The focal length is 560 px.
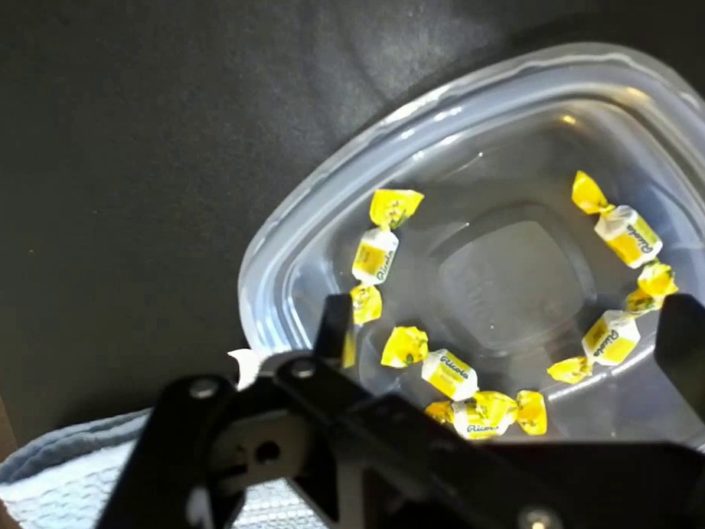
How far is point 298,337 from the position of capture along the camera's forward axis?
0.825 ft

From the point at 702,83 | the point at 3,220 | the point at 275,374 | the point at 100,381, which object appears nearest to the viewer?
the point at 275,374

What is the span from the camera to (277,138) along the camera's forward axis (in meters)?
0.231

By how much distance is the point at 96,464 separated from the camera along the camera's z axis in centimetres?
29.0

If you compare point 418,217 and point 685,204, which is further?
point 418,217

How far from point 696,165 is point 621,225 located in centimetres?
3.2

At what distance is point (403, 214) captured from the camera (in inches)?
8.85

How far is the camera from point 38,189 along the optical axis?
10.43 inches

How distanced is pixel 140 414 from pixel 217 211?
0.406 ft

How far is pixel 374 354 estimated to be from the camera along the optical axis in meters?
0.258

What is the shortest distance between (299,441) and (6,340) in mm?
251

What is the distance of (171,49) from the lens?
0.741 ft

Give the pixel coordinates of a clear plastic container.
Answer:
(585,60)

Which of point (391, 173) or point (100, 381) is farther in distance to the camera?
point (100, 381)

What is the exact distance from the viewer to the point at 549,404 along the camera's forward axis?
0.248 metres

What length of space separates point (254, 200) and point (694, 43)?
17.8 centimetres

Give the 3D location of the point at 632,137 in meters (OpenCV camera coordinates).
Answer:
(0.101, -0.046, 0.194)

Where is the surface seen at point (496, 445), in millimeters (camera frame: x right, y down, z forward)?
(24, 30, 91)

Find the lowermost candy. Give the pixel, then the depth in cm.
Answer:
[480,423], 24.7 cm
